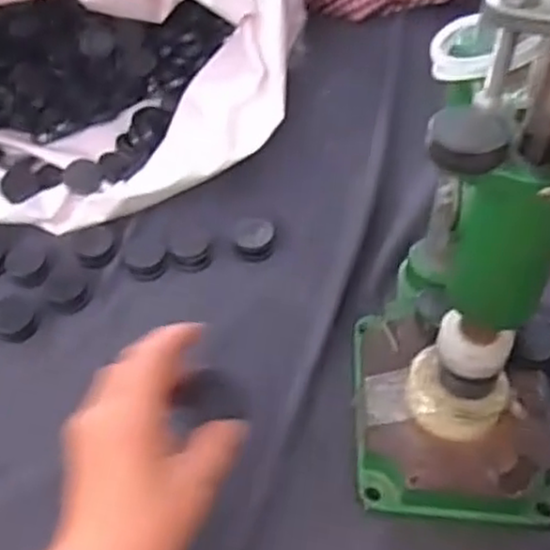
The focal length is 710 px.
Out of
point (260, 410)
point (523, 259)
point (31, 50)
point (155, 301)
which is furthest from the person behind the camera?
point (31, 50)

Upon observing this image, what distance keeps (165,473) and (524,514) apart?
226 mm

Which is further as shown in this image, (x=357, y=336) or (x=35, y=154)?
(x=35, y=154)

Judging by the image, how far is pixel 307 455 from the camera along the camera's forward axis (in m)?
0.461

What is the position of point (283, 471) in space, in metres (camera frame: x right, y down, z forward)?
(0.005, 0.123, 0.451)

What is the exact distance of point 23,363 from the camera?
1.671 ft

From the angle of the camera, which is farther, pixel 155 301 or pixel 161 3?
pixel 161 3

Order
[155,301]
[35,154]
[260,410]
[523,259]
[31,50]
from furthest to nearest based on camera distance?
[31,50] → [35,154] → [155,301] → [260,410] → [523,259]

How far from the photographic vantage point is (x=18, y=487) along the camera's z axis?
45.4 centimetres

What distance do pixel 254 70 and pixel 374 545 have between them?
1.293ft

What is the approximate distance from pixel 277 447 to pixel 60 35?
0.494 m

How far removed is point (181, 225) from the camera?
0.591 m

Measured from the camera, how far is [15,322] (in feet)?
1.740

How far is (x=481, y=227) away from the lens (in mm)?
355

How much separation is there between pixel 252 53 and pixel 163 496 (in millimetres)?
416

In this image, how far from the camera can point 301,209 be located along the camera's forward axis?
0.631 meters

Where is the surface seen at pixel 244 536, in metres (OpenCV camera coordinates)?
(-0.019, 0.155, 0.424)

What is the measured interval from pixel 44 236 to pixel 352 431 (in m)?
0.307

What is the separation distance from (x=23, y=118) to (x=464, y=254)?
18.51 inches

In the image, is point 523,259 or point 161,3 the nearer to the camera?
point 523,259

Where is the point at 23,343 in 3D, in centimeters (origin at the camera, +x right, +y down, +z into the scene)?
(-19.0, 5.2, 52.0)

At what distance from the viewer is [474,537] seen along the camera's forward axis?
43.7 cm

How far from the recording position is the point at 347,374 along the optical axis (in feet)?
1.656
